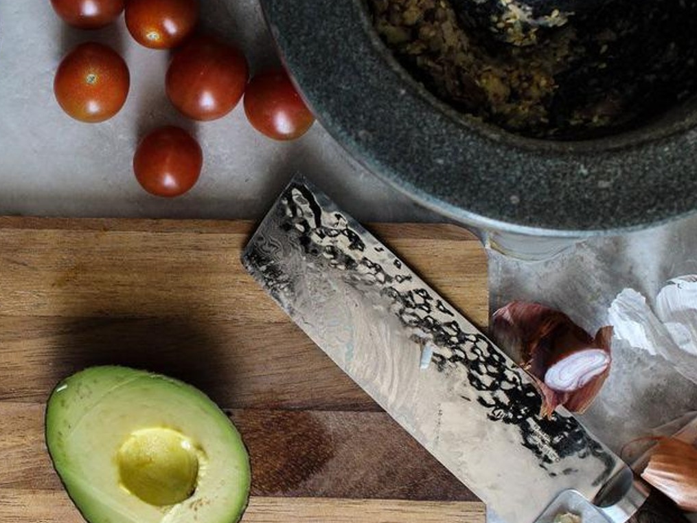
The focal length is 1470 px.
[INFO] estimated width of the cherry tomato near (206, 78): 3 cm.
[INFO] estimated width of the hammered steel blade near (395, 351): 4 cm.
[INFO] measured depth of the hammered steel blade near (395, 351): 53 cm.
